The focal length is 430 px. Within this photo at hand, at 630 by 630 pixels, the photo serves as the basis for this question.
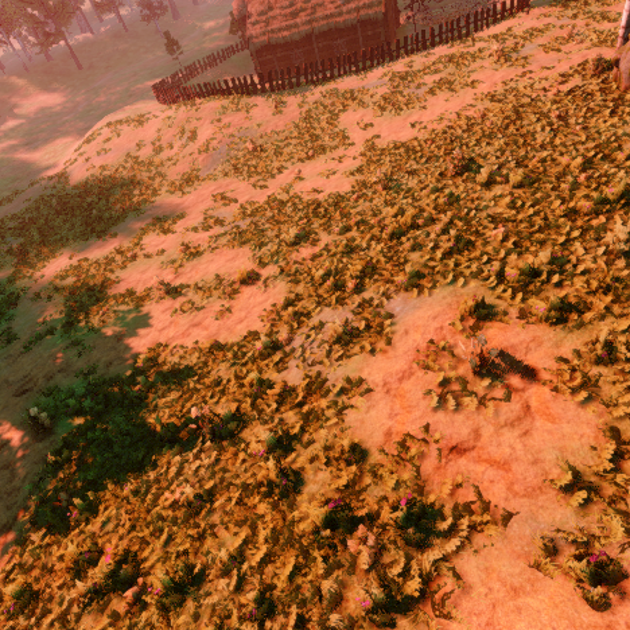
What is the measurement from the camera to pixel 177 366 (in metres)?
11.8

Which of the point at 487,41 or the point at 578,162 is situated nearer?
the point at 578,162

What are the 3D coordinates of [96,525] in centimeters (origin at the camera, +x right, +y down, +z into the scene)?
(-407, 392, 784)

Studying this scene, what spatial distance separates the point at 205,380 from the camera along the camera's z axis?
10.9 meters

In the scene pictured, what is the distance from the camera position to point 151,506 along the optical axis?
7.55 m

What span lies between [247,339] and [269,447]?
14.7ft

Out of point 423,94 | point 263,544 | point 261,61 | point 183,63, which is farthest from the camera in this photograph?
point 183,63

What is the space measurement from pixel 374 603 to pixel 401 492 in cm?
152

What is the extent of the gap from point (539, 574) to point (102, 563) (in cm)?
613

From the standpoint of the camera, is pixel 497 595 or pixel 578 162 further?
pixel 578 162

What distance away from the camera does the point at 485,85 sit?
22.2m

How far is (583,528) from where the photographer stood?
4975 millimetres

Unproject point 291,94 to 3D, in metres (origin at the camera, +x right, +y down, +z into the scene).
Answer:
(-1.64, -14.87, 29.24)

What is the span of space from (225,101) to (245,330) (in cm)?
2348

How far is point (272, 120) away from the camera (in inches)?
1069

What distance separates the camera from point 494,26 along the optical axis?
98.8 ft

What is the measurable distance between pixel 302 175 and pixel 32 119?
46265 mm

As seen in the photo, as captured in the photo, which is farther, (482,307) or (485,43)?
(485,43)

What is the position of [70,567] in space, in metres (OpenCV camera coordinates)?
(-4.25, 4.38, 7.31)

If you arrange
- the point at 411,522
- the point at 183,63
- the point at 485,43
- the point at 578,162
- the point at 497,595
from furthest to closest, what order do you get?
the point at 183,63 → the point at 485,43 → the point at 578,162 → the point at 411,522 → the point at 497,595

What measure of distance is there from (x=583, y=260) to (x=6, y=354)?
18.1 meters

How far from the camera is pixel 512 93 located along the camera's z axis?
19920 mm

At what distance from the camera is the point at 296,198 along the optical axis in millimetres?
19098
